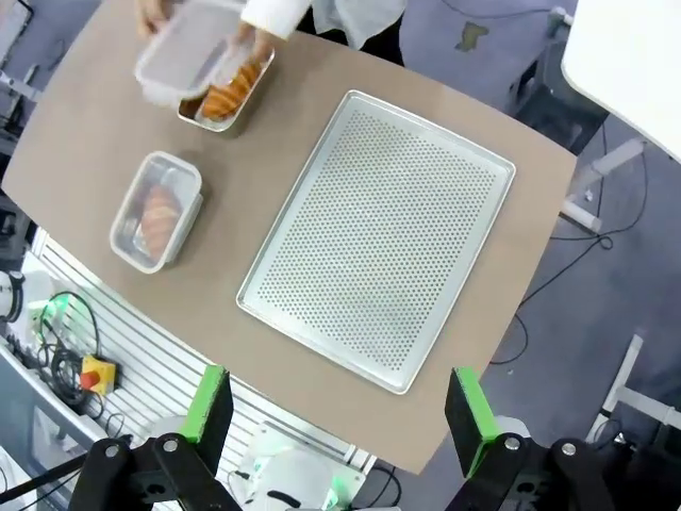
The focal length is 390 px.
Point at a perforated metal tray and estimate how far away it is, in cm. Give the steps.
Position in the image: (365, 260)
Endpoints: (318, 352), (434, 126)
Size in the image = √((434 - 318)² + (352 - 126)²) = 254 px
Real size ≈ 40.9 cm
Depth = focal length · real size / size in the image = 390 · 40.9 / 254 = 62.8 cm
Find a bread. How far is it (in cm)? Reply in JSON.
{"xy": [162, 207], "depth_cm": 61.6}
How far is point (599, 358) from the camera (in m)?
1.343
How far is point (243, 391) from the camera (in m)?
0.751
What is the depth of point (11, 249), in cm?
160.2
